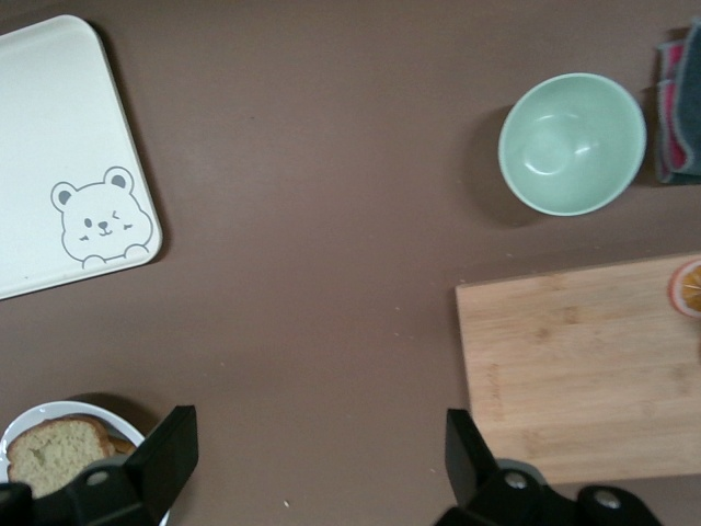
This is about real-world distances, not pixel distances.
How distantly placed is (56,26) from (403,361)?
51.7 centimetres

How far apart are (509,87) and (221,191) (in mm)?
316

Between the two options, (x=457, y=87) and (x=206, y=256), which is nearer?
(x=457, y=87)

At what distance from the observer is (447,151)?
43.0cm

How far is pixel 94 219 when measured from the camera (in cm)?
48.0

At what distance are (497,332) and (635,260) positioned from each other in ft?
0.506

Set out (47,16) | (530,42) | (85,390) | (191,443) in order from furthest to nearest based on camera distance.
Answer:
(85,390) → (47,16) → (530,42) → (191,443)

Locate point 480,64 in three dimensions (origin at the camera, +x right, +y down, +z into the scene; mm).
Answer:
(124, -197, 412)

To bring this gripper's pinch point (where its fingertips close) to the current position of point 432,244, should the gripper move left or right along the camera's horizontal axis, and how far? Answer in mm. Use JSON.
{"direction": "right", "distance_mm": 94}

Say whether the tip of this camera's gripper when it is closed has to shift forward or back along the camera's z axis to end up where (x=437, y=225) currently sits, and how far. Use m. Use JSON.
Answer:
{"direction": "forward", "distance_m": 0.280}

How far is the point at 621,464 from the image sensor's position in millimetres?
454

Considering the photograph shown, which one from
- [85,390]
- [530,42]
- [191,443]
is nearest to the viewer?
[191,443]

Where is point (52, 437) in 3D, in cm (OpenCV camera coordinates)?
(-35.1, 20.1, 48.9)

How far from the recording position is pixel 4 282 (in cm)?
50.9

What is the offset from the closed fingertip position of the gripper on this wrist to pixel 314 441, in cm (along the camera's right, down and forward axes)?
(-3.5, 15.0, 34.0)

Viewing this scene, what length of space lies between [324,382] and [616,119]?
0.393m

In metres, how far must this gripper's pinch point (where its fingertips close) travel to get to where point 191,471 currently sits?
0.050

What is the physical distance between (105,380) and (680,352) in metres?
0.649

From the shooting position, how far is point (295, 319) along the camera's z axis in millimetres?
480

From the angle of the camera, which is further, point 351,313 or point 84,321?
point 84,321

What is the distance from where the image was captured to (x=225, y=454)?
0.521 metres

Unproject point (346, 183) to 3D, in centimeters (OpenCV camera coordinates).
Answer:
(-0.7, -8.6, 44.7)

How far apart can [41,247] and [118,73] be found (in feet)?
0.728

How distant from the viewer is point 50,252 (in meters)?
0.494

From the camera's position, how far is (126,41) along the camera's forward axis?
0.446m

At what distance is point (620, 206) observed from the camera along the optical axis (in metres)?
0.420
